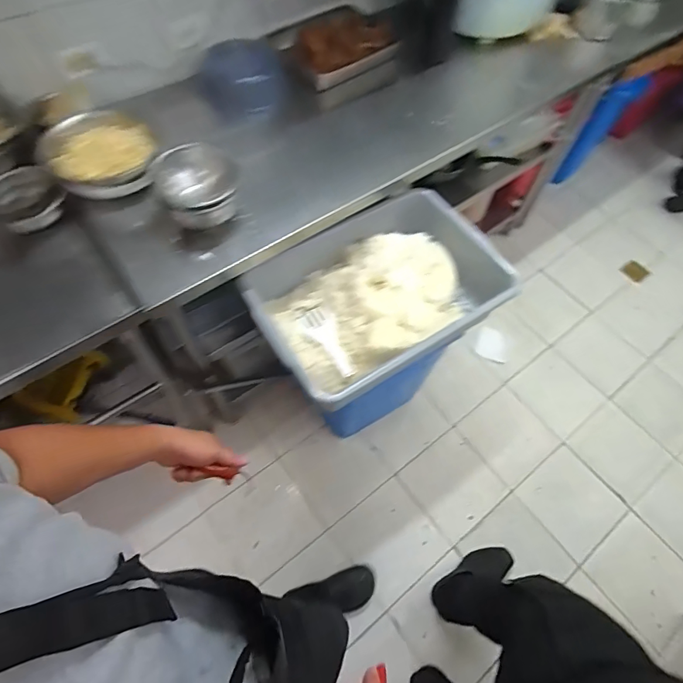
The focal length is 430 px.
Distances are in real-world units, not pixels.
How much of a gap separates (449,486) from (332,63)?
142.0 centimetres

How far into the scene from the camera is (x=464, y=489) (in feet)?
4.906

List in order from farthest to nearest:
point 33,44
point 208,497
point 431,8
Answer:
point 208,497 → point 431,8 → point 33,44

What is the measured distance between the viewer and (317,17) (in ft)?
4.675

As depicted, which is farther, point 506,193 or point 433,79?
point 506,193

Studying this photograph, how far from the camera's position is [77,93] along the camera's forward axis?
1.180 meters

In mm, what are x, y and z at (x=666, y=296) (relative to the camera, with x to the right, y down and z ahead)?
(1503, -210, 1982)

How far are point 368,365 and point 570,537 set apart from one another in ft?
3.364

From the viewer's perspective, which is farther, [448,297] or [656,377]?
[656,377]

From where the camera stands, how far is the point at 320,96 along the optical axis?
1.272 metres

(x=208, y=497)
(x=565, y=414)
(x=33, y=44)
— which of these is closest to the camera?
(x=33, y=44)

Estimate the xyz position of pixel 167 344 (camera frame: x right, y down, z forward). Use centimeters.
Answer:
(-48.4, 0.7, 119.0)

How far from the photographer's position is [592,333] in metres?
1.907

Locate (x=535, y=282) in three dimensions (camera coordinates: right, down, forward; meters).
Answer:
(0.915, -0.281, 2.024)

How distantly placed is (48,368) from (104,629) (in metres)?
0.750

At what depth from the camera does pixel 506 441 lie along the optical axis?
1663mm

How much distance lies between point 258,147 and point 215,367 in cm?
62.1

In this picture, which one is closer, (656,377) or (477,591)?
(477,591)

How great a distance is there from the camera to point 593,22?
4.900 ft

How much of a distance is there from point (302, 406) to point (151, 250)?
0.821 m

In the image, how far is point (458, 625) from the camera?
124.3 centimetres

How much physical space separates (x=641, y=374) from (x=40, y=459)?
2055mm

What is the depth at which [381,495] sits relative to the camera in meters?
1.509
